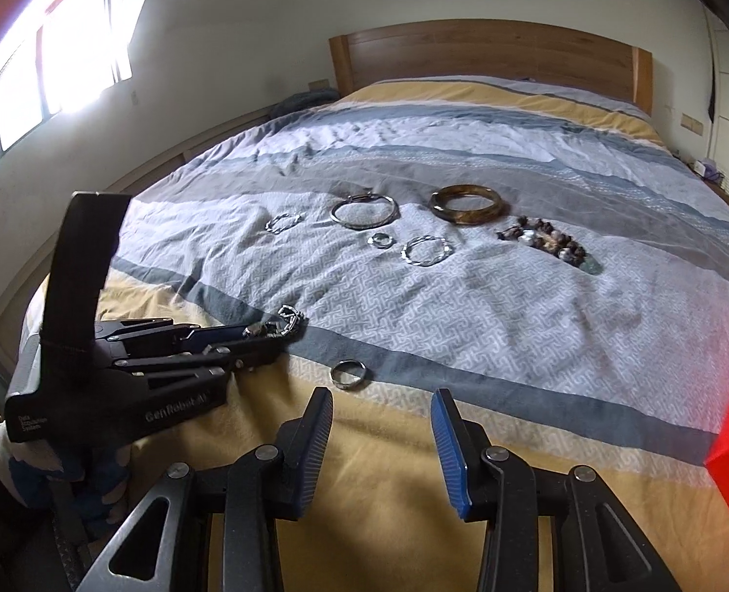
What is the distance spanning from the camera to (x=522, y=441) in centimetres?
11.3

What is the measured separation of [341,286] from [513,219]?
0.562 feet

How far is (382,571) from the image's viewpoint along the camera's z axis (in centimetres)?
8.2

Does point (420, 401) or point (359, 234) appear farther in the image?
point (359, 234)

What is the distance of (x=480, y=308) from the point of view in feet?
0.59

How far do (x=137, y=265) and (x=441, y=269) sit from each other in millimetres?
405

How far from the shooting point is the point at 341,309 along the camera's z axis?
0.20m

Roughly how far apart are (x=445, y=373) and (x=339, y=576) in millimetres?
114

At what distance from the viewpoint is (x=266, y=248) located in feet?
0.92

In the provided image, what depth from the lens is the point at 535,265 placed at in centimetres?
19.8

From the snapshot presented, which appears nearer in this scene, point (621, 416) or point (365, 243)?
point (621, 416)

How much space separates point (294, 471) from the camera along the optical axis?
0.226ft

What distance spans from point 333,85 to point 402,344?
209.0 cm

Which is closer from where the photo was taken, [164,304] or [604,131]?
[164,304]

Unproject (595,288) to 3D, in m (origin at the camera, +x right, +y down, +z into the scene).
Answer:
(0.164, -0.009, 0.169)

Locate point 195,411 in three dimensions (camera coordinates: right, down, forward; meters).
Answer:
(-0.075, 0.048, 0.109)

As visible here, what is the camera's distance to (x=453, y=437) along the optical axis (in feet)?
0.27
